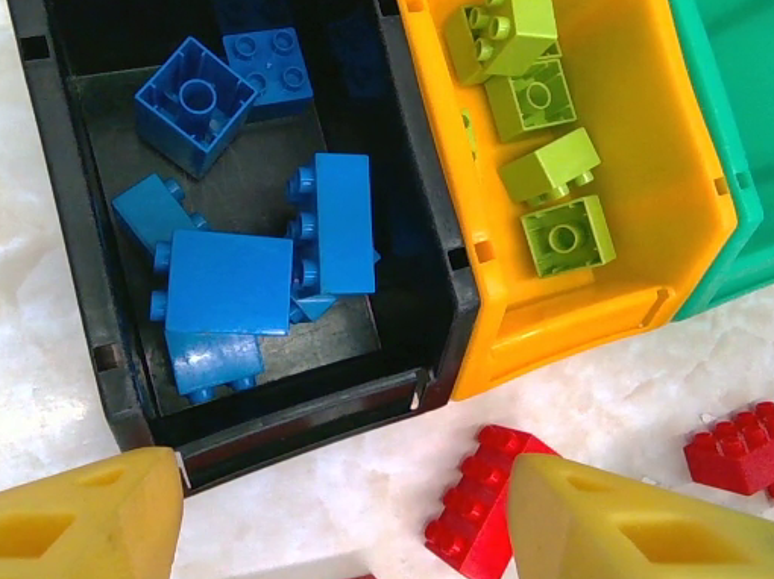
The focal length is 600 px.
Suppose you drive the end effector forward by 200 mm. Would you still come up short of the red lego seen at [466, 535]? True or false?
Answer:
False.
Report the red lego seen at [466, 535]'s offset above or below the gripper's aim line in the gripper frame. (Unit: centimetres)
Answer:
In the end effector's frame, the vertical correction needed to align with the red lego seen at [466, 535] is 13.5 cm down.
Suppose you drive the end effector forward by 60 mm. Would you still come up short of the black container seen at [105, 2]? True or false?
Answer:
True.
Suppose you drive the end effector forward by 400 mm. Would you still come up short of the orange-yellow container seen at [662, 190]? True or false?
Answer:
False.
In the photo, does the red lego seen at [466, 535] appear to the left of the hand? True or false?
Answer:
False.
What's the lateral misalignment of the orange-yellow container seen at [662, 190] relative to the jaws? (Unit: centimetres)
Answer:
13.6 cm right or so.
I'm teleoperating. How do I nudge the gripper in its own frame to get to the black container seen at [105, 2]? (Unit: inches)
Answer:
Move the gripper 3.2 in left, 2.5 in up and 5.7 in forward.
